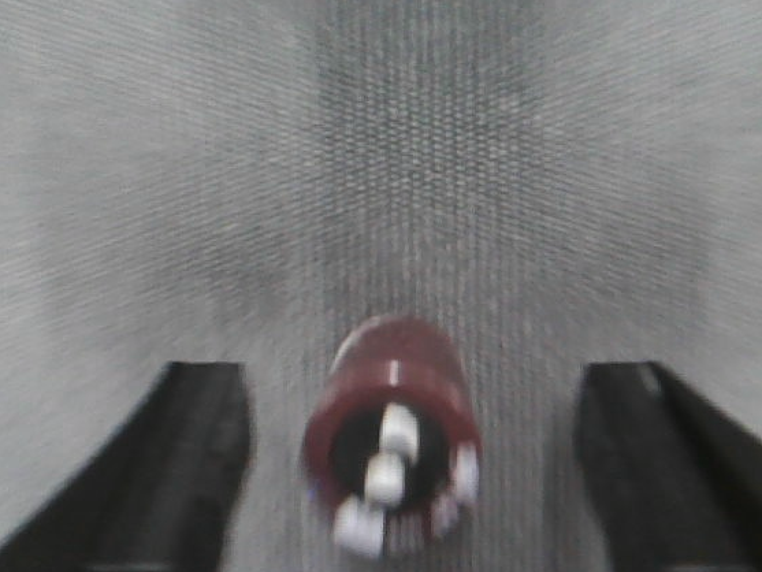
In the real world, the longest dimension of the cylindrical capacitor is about 4.4 cm.
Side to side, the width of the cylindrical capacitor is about 2.8 cm.
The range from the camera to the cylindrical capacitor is 10.6 cm.
